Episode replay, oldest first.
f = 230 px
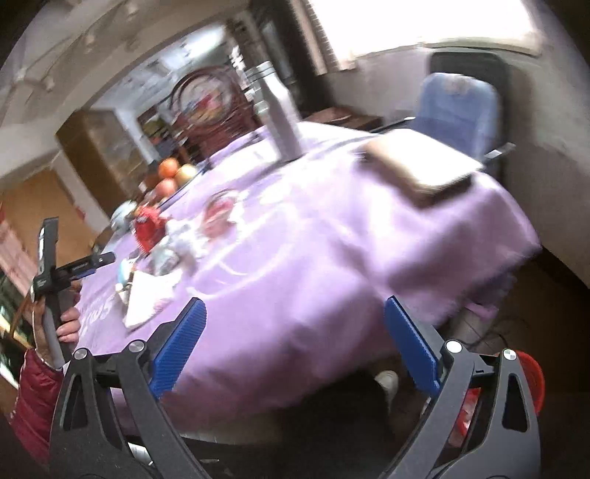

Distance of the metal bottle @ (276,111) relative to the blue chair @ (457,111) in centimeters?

Somewhere around 62.1 cm.

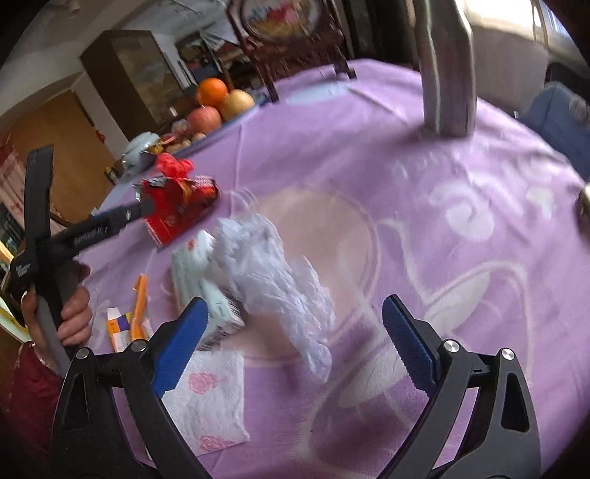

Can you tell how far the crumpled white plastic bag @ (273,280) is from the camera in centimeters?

About 14.0 cm.

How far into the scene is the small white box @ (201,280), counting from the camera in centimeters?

Its depth is about 15.6 cm.

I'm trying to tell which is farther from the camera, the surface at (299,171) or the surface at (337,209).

The surface at (299,171) is further.

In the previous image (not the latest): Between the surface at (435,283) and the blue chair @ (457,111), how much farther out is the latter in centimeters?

Looks like 36.9 cm.

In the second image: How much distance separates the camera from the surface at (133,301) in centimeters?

Looks like 20.2 cm.

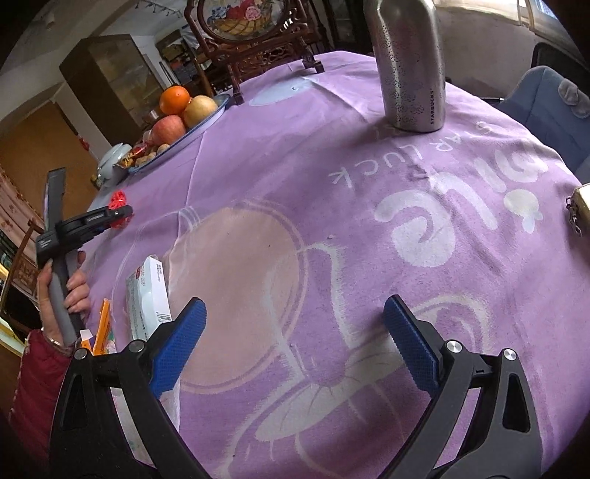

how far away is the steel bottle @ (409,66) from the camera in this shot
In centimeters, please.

About 14.5 cm.

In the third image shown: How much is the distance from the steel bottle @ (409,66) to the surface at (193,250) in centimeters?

Somewhere around 26.4 cm.

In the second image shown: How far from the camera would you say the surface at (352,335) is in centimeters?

Maybe 12.1 cm.

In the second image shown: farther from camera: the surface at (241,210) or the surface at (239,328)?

the surface at (241,210)

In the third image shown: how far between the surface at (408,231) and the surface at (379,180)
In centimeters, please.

That's roughly 5.5 cm.

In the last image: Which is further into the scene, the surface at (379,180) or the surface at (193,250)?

The farther one is the surface at (193,250).

